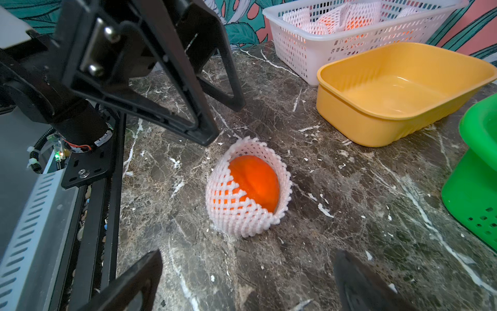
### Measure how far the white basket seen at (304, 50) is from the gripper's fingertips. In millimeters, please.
371

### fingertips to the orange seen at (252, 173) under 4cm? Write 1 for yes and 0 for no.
0

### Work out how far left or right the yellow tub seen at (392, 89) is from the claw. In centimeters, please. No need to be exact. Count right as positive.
+30

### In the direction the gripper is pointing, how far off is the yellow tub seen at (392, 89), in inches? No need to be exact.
13

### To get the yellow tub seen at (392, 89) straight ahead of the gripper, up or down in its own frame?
up

